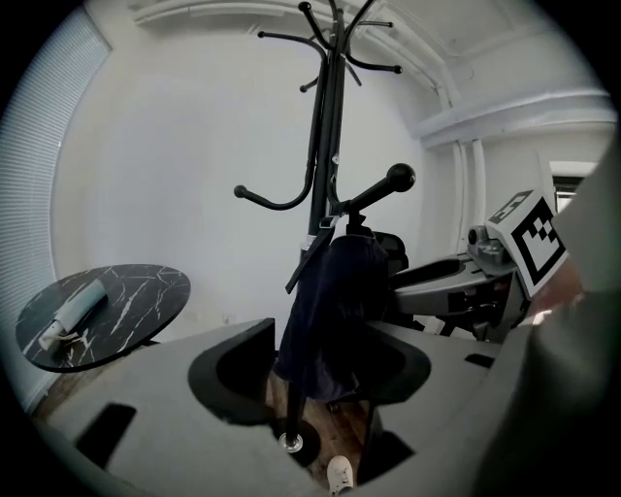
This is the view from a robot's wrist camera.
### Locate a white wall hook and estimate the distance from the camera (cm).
can't see any white wall hook

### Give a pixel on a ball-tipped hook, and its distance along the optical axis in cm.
x=374, y=193, 11 centimeters

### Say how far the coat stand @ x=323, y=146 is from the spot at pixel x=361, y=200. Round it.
13 centimeters

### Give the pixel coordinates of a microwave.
not found

